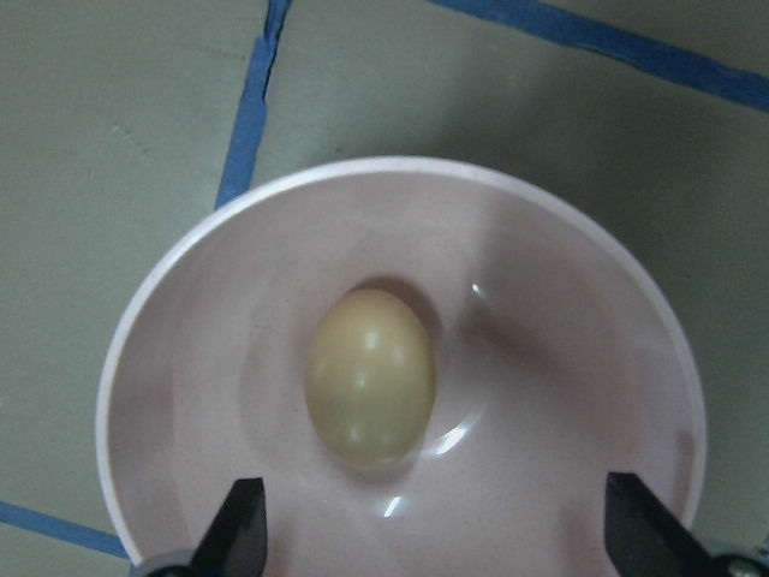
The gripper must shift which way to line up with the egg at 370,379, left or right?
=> left
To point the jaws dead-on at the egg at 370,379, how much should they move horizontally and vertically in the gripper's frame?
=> left: 1.8 cm / up: 3.0 cm
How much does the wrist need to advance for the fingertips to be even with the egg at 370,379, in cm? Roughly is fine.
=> 1 centimeter
